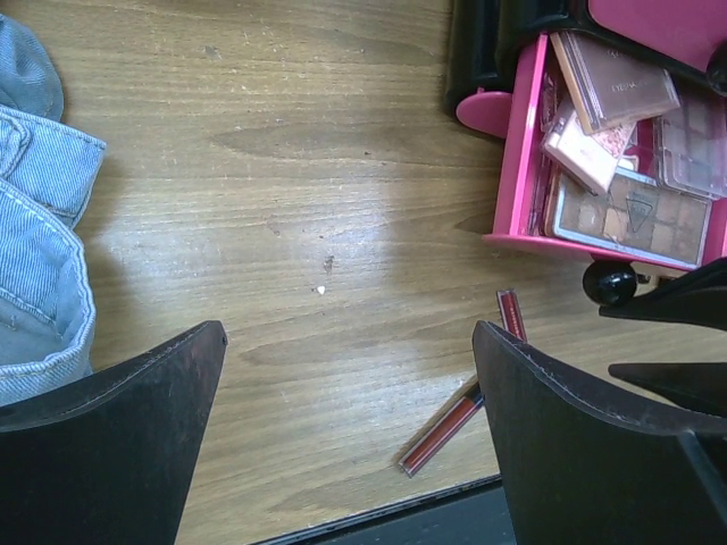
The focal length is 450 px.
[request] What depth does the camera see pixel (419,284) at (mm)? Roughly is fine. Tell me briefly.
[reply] The distance between the lens and pixel (419,284) is 315 mm.
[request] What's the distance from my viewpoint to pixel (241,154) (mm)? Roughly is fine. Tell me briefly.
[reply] In this image, the depth of pixel (241,154) is roughly 281 mm.
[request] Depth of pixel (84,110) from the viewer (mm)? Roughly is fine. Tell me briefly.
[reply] From the lens, pixel (84,110) is about 253 mm away.
